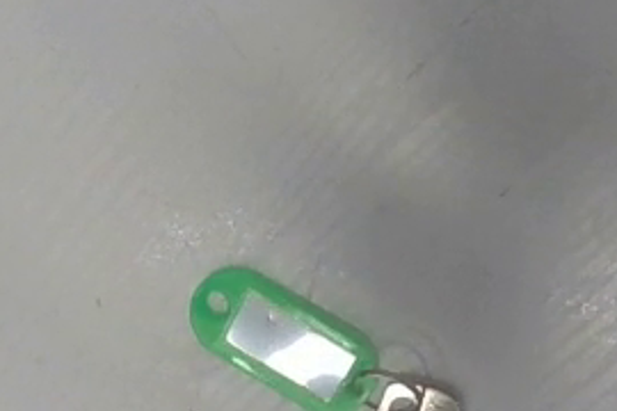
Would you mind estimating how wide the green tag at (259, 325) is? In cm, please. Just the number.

2.3

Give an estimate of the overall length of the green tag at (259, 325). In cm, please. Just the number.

4.9

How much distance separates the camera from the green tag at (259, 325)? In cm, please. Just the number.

21.6

